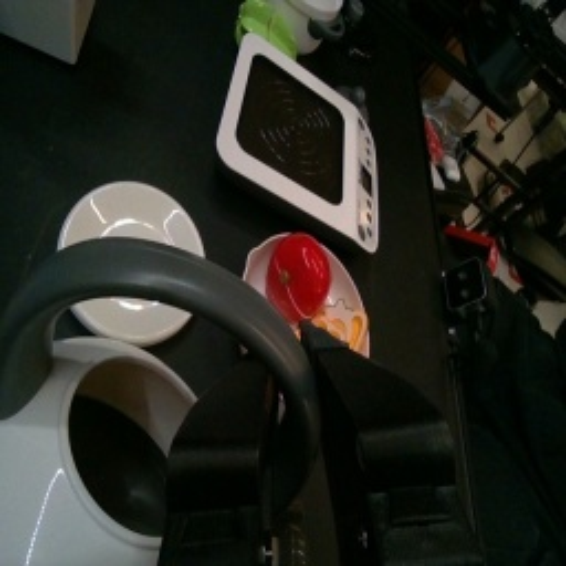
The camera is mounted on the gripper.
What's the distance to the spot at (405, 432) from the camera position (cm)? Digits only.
7.2

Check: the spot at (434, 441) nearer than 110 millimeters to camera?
Yes.

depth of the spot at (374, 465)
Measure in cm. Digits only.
7.1

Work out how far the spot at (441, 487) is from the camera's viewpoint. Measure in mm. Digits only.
71

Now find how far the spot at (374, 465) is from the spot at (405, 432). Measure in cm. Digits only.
0.8

